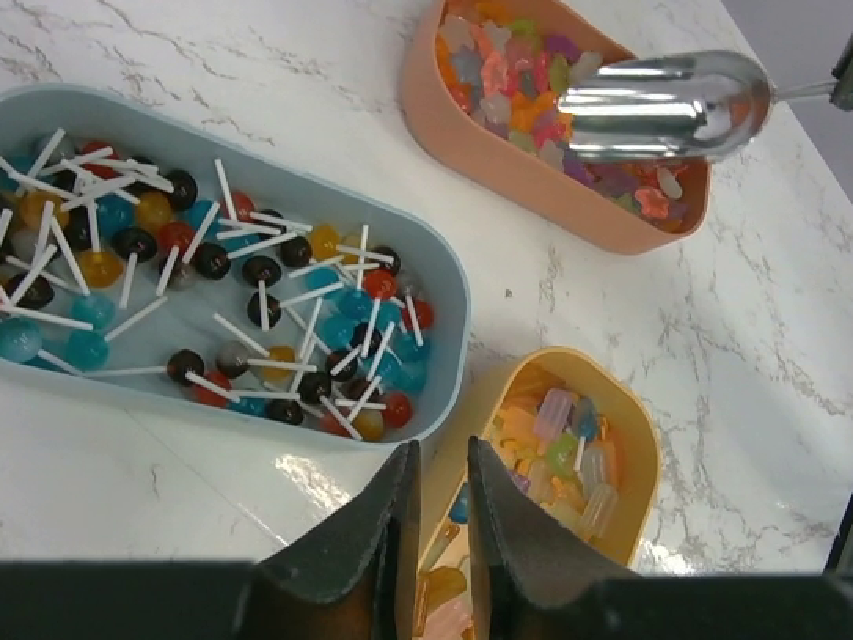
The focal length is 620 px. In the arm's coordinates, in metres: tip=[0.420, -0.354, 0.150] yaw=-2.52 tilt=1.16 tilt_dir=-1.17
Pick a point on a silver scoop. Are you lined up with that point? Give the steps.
Silver scoop: at (696, 102)
Spot straight below the gripper: (305, 485)
Gap right in the picture: about 0.176 m
Gap up in the picture: about 0.198 m
Picture right, in the arm's axes = (cos(yaw), sin(yaw)) = (cos(-2.52), sin(-2.52)) = (-0.813, -0.582)
Picture up, in the arm's axes = (-sin(yaw), cos(yaw)) = (0.582, -0.813)
Move = gap right * picture right + gap up * picture up = 0.176 * (-0.813, -0.582) + 0.198 * (0.582, -0.813) = (-0.028, -0.263) m
New position = tip + move = (0.420, -0.354) + (-0.028, -0.263) = (0.392, -0.617) m
Distance to move = sqrt((-0.028)^2 + (-0.263)^2) = 0.264 m
Lined up (within 0.02 m)? 0.264 >= 0.02, so no
